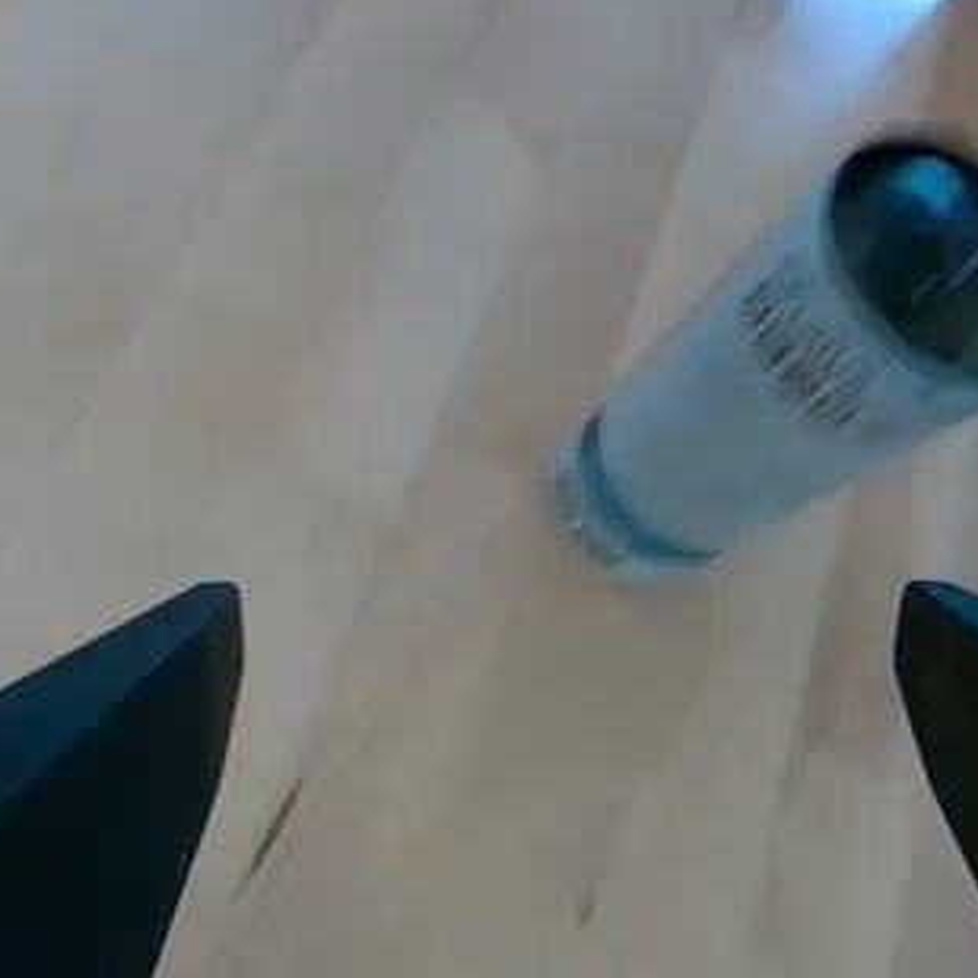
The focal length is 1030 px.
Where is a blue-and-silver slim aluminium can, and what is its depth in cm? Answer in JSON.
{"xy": [881, 322], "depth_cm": 18.5}
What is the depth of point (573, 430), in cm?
33.6
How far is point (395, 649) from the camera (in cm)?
29.4
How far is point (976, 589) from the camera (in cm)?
36.0
